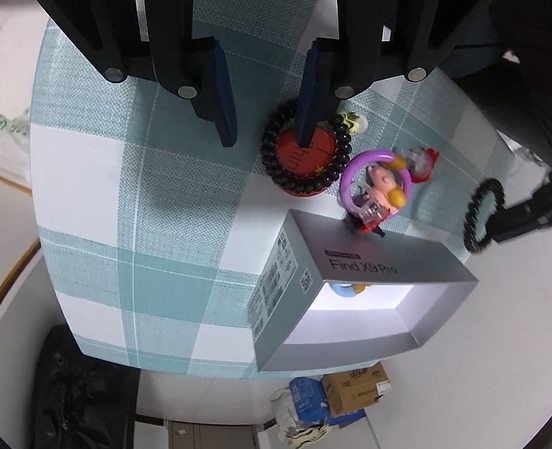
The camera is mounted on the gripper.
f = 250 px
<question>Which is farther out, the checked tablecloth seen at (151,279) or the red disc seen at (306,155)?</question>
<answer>checked tablecloth</answer>
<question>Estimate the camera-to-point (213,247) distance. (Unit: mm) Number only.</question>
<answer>159</answer>
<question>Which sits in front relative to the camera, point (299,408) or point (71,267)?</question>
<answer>point (71,267)</answer>
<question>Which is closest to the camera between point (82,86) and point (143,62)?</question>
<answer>point (143,62)</answer>
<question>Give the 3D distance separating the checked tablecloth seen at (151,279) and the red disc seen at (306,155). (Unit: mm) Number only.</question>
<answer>139</answer>
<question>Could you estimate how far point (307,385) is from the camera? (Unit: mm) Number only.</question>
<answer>1122</answer>
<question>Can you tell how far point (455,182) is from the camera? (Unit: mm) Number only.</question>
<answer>175</answer>
